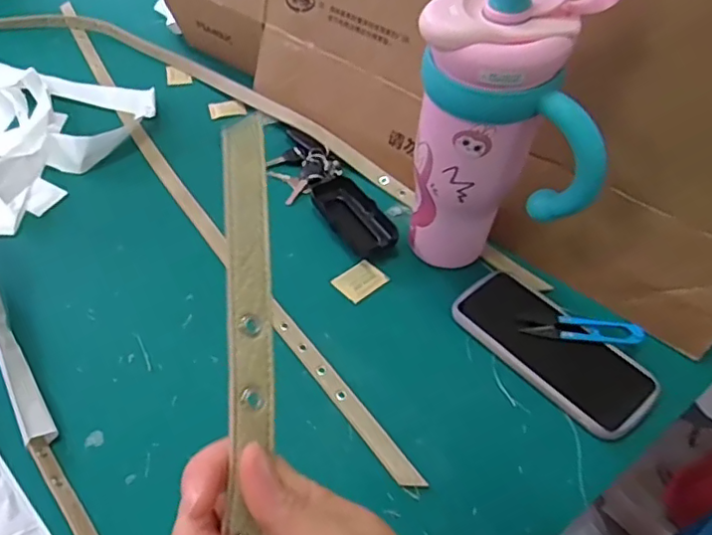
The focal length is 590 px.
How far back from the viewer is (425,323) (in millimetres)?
591

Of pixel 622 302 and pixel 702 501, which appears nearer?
pixel 622 302

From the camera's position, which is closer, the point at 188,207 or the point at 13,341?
the point at 13,341

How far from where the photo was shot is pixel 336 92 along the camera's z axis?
2.357 feet

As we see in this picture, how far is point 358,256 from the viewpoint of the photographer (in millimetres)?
629

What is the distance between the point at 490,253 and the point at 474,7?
273mm

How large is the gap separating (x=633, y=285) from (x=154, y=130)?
22.92 inches

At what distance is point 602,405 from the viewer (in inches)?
21.05

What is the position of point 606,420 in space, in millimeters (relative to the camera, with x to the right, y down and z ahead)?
(200, 126, 528)

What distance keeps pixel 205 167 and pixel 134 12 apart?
0.425 m

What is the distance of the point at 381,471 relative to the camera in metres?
0.488

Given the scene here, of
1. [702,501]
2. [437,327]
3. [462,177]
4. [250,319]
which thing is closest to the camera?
[250,319]

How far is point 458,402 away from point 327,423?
117 mm

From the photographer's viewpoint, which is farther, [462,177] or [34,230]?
[34,230]

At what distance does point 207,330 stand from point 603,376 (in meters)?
0.356

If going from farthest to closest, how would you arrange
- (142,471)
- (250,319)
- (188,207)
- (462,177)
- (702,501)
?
(702,501) > (188,207) > (462,177) > (142,471) > (250,319)

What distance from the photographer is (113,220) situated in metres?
0.637

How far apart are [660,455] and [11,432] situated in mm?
1396

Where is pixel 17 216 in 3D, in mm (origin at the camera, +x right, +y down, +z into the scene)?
(-390, -59, 621)

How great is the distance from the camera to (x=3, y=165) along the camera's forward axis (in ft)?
2.027

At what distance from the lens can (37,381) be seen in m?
0.492

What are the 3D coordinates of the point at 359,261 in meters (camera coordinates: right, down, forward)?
(0.000, -0.007, 0.628)

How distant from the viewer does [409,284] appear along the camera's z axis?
0.617 meters
